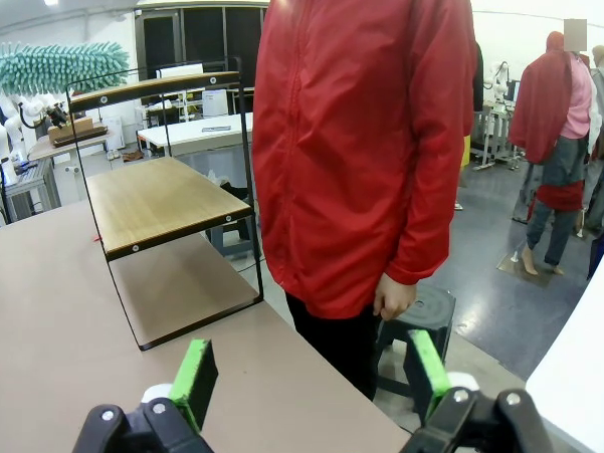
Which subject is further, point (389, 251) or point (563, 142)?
point (563, 142)

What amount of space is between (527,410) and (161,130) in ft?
7.590

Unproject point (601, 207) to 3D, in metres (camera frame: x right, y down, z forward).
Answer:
(2.456, -0.187, 2.235)

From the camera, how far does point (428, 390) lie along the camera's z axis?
0.334 feet

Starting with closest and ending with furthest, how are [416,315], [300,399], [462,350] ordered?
[300,399]
[416,315]
[462,350]

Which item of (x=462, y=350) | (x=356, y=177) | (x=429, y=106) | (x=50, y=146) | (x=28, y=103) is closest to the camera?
(x=429, y=106)

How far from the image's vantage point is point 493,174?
3.977m

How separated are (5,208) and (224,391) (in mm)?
2322

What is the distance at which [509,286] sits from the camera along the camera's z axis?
1.954 meters

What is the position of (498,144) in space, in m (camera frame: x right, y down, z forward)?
(2.684, -1.145, 4.358)

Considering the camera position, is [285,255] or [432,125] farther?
[285,255]

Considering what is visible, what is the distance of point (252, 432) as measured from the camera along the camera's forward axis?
1.149ft

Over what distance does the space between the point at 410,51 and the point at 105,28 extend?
6.379 m

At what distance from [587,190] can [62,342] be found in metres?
3.269

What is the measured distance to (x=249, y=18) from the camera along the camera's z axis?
6.131 m

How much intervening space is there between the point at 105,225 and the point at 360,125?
15.68 inches

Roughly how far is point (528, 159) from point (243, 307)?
6.494 ft

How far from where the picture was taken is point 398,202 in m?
0.561

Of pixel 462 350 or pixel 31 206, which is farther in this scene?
pixel 31 206

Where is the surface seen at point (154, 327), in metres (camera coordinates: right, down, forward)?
(-0.225, 0.153, 0.505)

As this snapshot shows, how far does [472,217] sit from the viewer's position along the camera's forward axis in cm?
284.7

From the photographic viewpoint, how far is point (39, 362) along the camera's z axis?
16.34 inches

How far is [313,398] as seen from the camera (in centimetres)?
39.5
